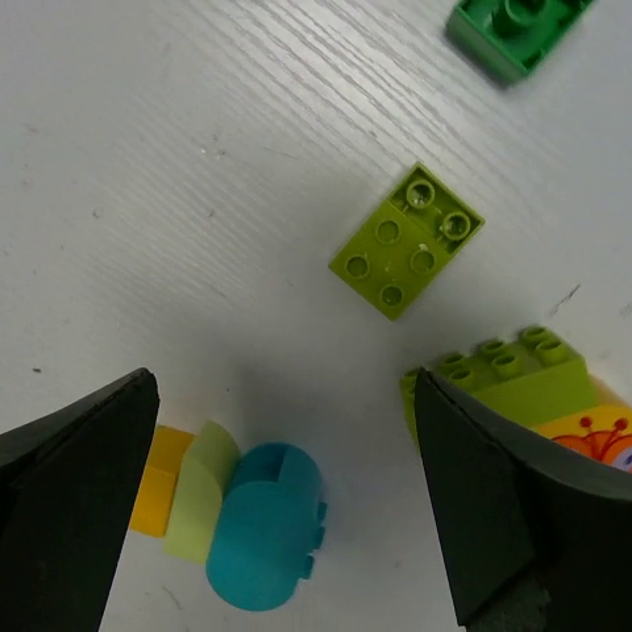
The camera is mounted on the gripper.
### Looking from the bottom of the picture upward, is the green one-stud brick at column 507, row 33 seen earlier than the lime green lego at column 421, row 224?
no

### Mirror this picture across its horizontal midline: is the lime green lego at column 421, row 224 now right or left of centre?
right

### With y growing downward, would a filter keeping objects whose y is smaller than the y of the green one-stud brick at column 507, row 33 keep the lime green lego at column 421, row 224?
no

